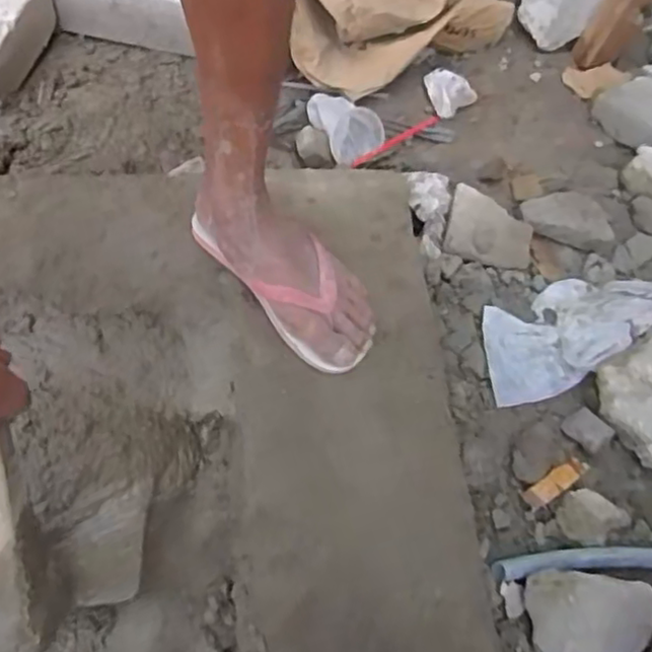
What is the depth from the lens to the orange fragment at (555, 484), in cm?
65.1
